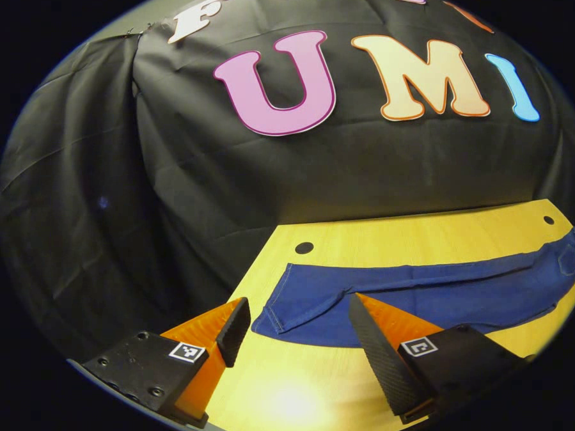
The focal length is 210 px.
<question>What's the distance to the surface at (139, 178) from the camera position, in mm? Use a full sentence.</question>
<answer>The surface at (139, 178) lies at roughly 629 mm from the camera.</answer>
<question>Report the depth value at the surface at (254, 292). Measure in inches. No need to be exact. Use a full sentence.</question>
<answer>The depth of the surface at (254, 292) is 18 in.</answer>
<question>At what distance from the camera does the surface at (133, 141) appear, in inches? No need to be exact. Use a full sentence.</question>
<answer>Seen from the camera, the surface at (133, 141) lies at a depth of 23 in.</answer>
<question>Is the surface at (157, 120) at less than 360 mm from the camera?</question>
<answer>No</answer>
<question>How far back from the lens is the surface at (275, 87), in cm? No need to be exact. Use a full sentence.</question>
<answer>The surface at (275, 87) appears at a camera distance of 41 cm.</answer>
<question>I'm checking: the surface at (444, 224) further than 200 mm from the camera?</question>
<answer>Yes</answer>
